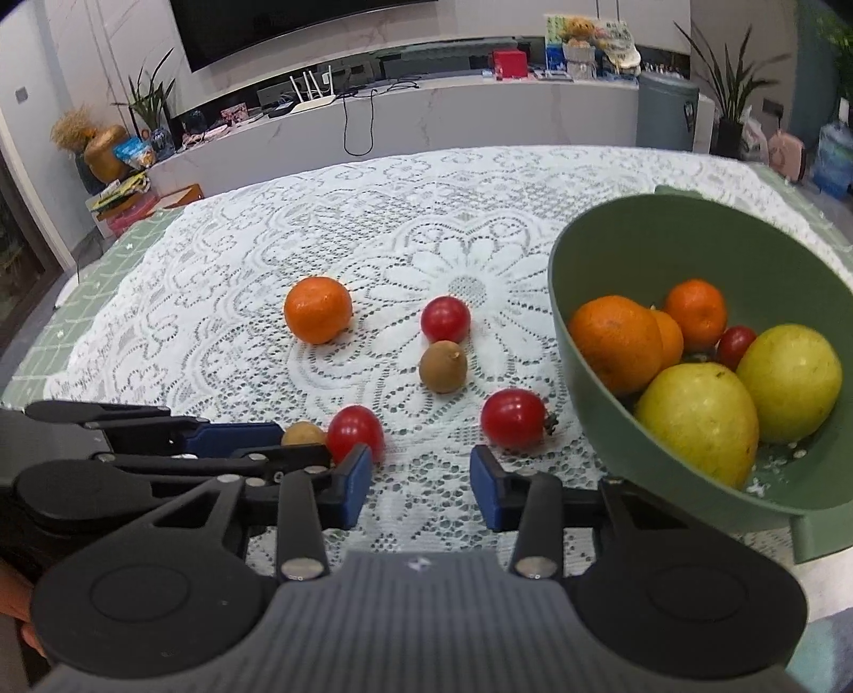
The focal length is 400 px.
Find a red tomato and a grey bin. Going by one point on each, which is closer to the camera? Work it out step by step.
Red tomato: pixel (445, 319), depth ≈ 23.8 cm
Grey bin: pixel (667, 104), depth ≈ 103.6 cm
Compare the depths: 23.8 < 103.6
Closer to the camera: red tomato
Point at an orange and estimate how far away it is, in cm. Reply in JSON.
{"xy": [617, 335], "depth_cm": 15.3}
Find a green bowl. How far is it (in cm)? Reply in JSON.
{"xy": [635, 249], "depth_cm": 20.8}
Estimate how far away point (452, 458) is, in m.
0.200
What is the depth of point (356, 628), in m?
0.043
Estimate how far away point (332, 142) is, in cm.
153.6
